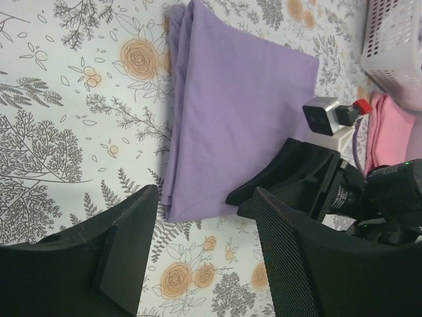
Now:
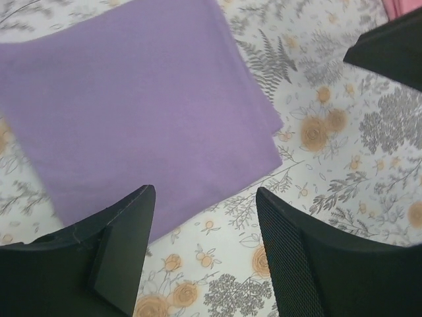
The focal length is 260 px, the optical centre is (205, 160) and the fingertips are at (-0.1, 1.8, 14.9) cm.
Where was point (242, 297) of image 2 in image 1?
[236, 299]
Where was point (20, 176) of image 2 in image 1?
[151, 105]
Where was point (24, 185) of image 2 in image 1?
[149, 115]
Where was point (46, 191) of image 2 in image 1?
[161, 130]
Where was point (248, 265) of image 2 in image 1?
[251, 273]
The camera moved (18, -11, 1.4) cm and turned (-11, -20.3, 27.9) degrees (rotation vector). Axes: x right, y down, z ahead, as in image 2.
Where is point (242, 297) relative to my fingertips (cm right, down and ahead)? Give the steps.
Same point in image 1: (236, 299)
Lens distortion: small
Corrected for the turn = (236, 299) rotated by (11, 20.3, -27.9) degrees = (386, 202)
Shift in x = 386 − 242 = 144 px
Pixels from centre = 386 − 205 = 181 px
Depth = (focal length × move right − pixels from centre × move ahead) / shift = (260 × 18 − 181 × 1.4) / 144 = (4680 − 253.4) / 144 = 4426.6 / 144 = 30.7 cm
Right of the camera ≈ 4.4 cm
Down from the camera ≈ 16.3 cm
From the fingertips = (right, down, depth) − fingertips = (4.4, 16.3, 30.7) − (-0.1, 1.8, 14.9) = (4.5, 14.5, 15.8) cm
If I closed now, would that point be between the fingertips? no
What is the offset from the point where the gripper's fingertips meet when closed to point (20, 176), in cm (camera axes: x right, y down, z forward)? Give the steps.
Same point in image 1: (151, 105)
Lens distortion: small
Corrected for the turn = (151, 105) rotated by (11, 20.3, -27.9) degrees = (208, 65)
Shift in x = 208 − 20 = 188 px
Pixels from centre = 208 − 205 = 3 px
Depth = (focal length × move right − pixels from centre × move ahead) / shift = (260 × 18 − 3 × 1.4) / 188 = (4680 − 4.2) / 188 = 4675.8 / 188 = 24.9 cm
Right of the camera ≈ -18.1 cm
Down from the camera ≈ 1.5 cm
From the fingertips = (right, down, depth) − fingertips = (-18.1, 1.5, 24.9) − (-0.1, 1.8, 14.9) = (-18.0, -0.3, 10.0) cm
If I closed now, would that point be between the fingertips? no
